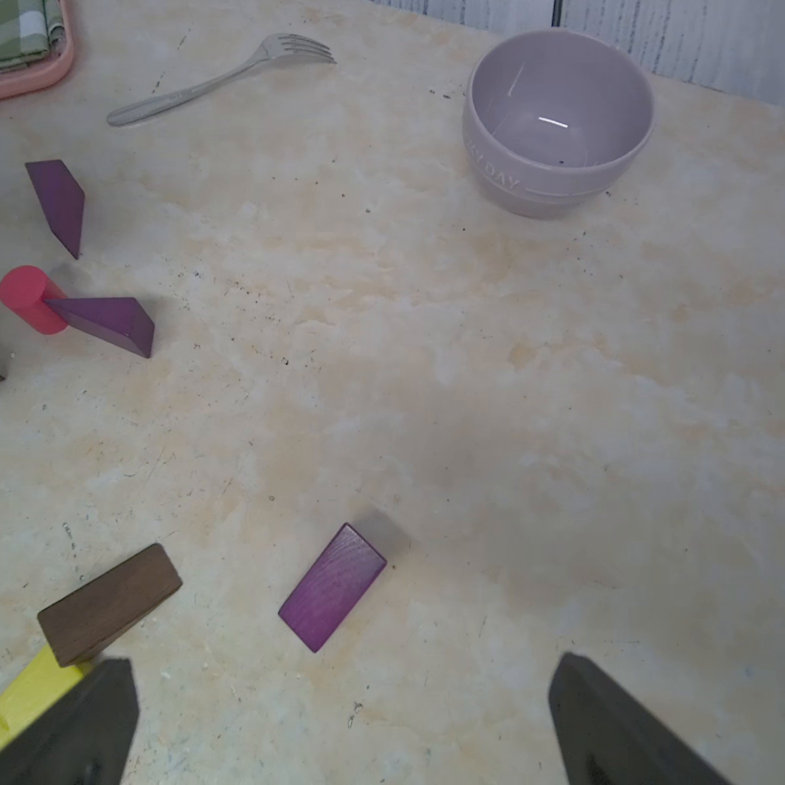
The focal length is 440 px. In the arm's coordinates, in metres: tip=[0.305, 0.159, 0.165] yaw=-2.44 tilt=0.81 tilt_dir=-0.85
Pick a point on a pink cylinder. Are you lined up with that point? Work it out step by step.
Pink cylinder: pixel (26, 287)
Spot straight below the gripper: (356, 620)
Error right in the picture ≈ -0.205 m
Error up in the picture ≈ 0.177 m
Picture right, in the arm's axes = (cos(yaw), sin(yaw)) = (cos(-2.44), sin(-2.44)) = (-0.764, -0.645)
Picture up, in the arm's axes = (-sin(yaw), cos(yaw)) = (0.645, -0.764)
Move = error right × picture right + error up × picture up = -0.205 × (-0.764, -0.645) + 0.177 × (0.645, -0.764) = (0.271, -0.003) m
New position = tip + move = (0.305, 0.159) + (0.271, -0.003) = (0.576, 0.156) m
Distance to move = √(0.271² + (-0.003)²) = 0.271 m
Lined up (within 0.02 m)? 0.271 ≥ 0.02, so no
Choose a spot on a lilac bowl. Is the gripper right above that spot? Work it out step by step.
Lilac bowl: pixel (558, 102)
Spot straight below the gripper: (356, 620)
Error right in the picture ≈ 0.139 m
Error up in the picture ≈ 0.307 m
Picture right, in the arm's axes = (cos(yaw), sin(yaw)) = (cos(-2.44), sin(-2.44)) = (-0.764, -0.645)
Picture up, in the arm's axes = (-sin(yaw), cos(yaw)) = (0.645, -0.764)
Move = error right × picture right + error up × picture up = 0.139 × (-0.764, -0.645) + 0.307 × (0.645, -0.764) = (0.092, -0.324) m
New position = tip + move = (0.305, 0.159) + (0.092, -0.324) = (0.397, -0.165) m
Distance to move = √(0.092² + (-0.324)²) = 0.337 m
Lined up (within 0.02 m)? 0.337 ≥ 0.02, so no
